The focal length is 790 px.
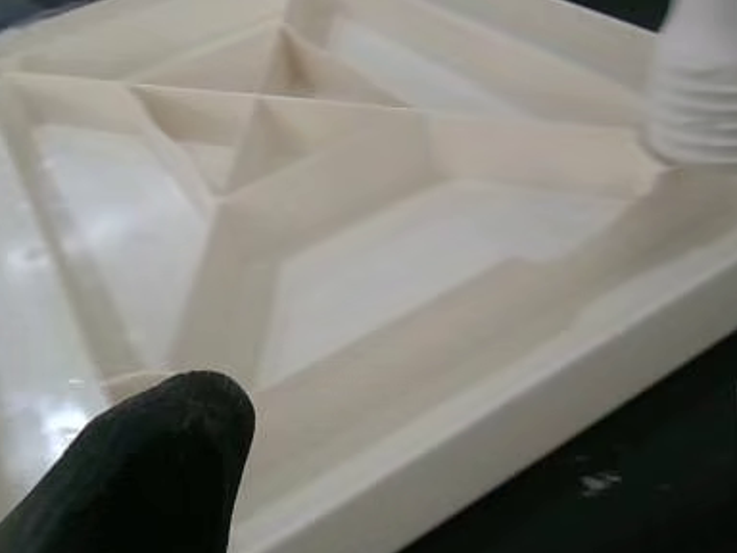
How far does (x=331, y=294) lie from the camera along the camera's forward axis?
283 mm

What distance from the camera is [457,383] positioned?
9.38 inches

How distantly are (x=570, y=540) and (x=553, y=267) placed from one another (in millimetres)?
85

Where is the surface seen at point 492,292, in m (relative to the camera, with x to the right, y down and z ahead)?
(0.039, 0.005, 0.243)

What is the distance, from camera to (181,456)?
0.268ft

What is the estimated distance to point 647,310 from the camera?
216 millimetres

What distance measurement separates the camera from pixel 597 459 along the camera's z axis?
0.733ft

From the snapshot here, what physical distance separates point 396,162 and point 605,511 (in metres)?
0.169

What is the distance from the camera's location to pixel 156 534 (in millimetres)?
76

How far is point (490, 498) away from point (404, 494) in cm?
3.5

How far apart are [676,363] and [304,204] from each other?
15.5 centimetres

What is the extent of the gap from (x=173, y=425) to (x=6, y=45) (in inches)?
19.00

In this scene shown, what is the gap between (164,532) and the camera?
7.7 centimetres

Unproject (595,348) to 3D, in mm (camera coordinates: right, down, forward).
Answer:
(64, 20, 212)

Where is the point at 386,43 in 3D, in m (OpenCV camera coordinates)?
(0.011, -0.137, 0.459)

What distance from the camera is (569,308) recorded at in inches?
9.76

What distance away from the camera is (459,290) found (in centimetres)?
24.1

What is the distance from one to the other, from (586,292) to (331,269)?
0.097 m
